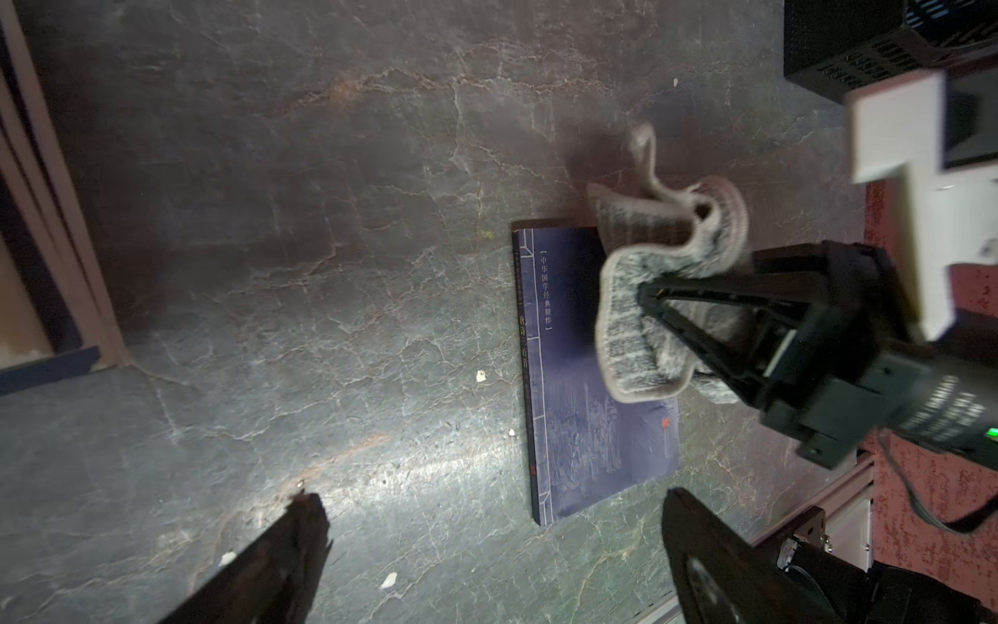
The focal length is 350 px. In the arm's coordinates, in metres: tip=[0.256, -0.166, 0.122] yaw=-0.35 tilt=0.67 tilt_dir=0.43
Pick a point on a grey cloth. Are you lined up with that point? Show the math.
Grey cloth: pixel (627, 335)
Going straight down, the gripper lands at: (394, 404)
Offset right in the picture ≈ 0.125 m
Offset up in the picture ≈ 0.034 m
Picture right, in the arm's axes = (cos(yaw), sin(yaw)) = (cos(-0.35), sin(-0.35)) = (0.939, -0.343)
Picture up, in the arm's axes = (-sin(yaw), cos(yaw)) = (0.343, 0.939)
Move = offset right * picture right + offset up * picture up = 0.125 * (0.939, -0.343) + 0.034 * (0.343, 0.939) = (0.129, -0.011) m
New position = tip + move = (0.256, -0.166) + (0.129, -0.011) = (0.385, -0.177) m
Length of the move = sqrt(0.129^2 + (-0.011)^2) = 0.129 m
Lined up (within 0.02 m)? 0.129 >= 0.02, so no
